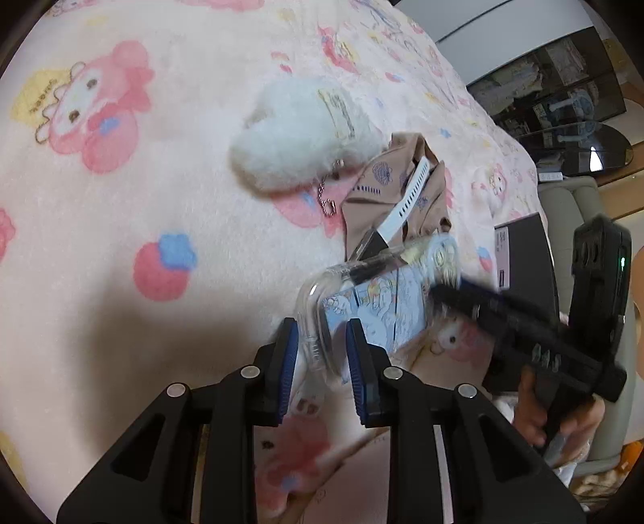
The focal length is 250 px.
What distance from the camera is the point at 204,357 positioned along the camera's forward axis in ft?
0.301

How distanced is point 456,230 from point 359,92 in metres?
0.188

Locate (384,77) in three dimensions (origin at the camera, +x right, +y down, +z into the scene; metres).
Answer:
(0.091, -0.258, 0.266)

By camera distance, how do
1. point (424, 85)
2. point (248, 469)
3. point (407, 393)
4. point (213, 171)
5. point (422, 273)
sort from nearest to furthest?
point (248, 469) → point (407, 393) → point (213, 171) → point (422, 273) → point (424, 85)

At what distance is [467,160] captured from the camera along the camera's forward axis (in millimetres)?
315

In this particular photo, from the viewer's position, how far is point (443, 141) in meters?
0.294

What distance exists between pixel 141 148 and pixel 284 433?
0.515ft

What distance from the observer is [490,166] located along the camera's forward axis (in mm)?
336

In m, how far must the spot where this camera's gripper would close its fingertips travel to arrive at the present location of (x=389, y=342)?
0.046

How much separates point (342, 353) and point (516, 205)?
621 mm

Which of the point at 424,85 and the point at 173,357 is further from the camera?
the point at 424,85

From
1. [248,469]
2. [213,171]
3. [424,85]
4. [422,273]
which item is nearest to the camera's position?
[248,469]

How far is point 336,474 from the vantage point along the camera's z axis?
0.116m

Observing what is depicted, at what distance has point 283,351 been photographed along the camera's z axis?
0.089 meters

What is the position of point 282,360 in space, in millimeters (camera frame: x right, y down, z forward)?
(-13, 35, 84)

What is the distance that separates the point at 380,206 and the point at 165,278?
143mm

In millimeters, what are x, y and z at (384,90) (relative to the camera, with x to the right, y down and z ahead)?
(83, -218, 252)

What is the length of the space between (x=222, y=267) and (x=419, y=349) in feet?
0.500

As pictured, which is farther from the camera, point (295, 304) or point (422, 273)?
point (422, 273)

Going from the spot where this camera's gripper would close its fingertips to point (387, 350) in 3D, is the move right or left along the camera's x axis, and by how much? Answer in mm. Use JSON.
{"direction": "right", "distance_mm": 42}

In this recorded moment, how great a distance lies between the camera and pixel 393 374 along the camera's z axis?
0.076m

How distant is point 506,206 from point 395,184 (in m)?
0.393

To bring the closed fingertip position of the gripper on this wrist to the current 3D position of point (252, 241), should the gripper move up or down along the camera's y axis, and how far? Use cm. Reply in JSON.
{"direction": "up", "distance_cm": 4.5}

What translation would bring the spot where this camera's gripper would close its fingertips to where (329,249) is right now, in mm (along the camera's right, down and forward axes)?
(6, -42, 10)

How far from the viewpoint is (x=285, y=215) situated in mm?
123

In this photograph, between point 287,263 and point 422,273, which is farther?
point 422,273

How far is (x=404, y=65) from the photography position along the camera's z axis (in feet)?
1.132
